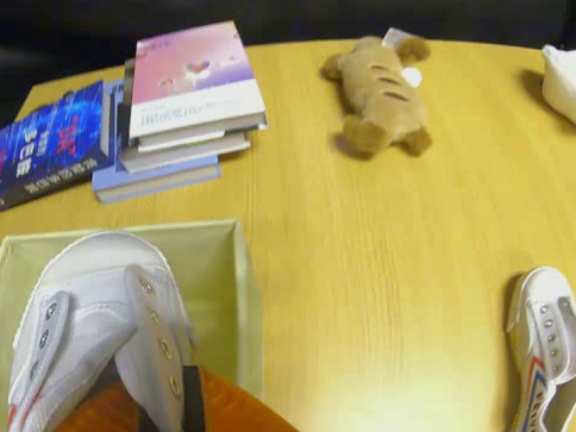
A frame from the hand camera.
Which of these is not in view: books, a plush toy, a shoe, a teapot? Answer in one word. Teapot
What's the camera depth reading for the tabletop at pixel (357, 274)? 0.400 m
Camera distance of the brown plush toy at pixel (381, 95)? 0.456 m
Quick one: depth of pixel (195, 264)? 0.275 m
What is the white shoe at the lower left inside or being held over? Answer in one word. Box
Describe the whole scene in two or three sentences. A light wooden table holds a pile of books at the upper left, a brown plush toy near the top, and a white shoe with red and blue stripes at the right edge. At the lower left, another white shoe is at a pale yellow-green box, with the orange and black parts of a gripper beside it. Part of another whitish object shows in the upper right corner.
